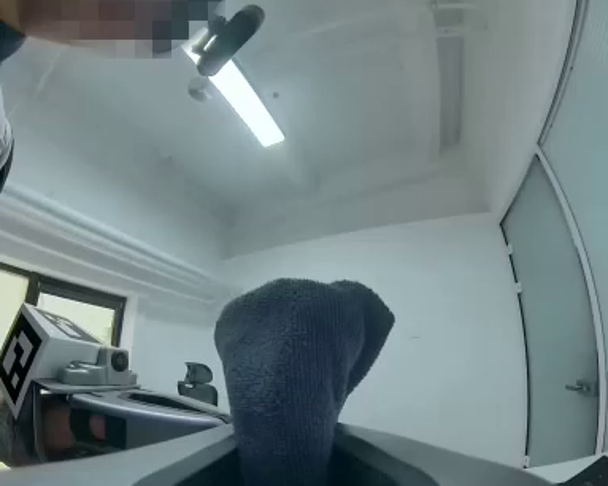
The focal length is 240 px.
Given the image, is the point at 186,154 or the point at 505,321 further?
the point at 186,154

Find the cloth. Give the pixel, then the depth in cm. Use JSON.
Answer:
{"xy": [294, 421], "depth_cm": 6.5}

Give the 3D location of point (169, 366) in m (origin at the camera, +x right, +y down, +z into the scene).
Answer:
(-1.405, 1.219, 2.023)

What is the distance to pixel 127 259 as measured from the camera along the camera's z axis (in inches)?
64.50

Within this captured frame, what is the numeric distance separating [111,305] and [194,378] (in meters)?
1.107

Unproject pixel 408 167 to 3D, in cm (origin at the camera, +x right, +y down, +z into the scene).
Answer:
(113.5, -85.2, 257.1)

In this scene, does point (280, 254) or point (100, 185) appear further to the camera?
point (280, 254)

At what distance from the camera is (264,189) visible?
3.019 meters

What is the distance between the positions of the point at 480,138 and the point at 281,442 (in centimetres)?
264.4

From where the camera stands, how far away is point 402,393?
1.592 metres

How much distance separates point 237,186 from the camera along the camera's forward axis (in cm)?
291.9

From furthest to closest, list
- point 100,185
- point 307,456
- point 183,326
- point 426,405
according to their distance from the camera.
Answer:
point 183,326, point 100,185, point 426,405, point 307,456

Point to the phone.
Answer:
(591, 478)

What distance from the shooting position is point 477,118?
1.852 metres

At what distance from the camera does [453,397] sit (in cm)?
143.6

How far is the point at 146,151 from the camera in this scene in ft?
7.395

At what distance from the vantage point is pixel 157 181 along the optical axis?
233.1cm

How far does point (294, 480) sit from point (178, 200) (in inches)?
114.21

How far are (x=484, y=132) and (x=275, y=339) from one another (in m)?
2.499
